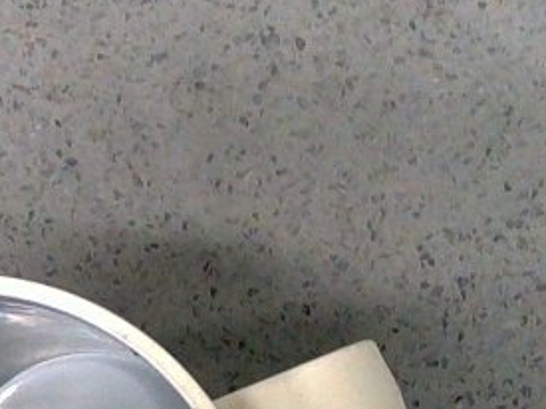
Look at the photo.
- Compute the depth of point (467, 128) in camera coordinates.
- 21.0 centimeters
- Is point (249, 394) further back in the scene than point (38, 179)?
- No
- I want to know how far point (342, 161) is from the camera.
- 20.7 centimeters
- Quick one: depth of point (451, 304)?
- 19.8 centimeters
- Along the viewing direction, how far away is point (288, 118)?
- 21.0 centimeters
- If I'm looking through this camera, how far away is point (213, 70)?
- 21.3 centimeters
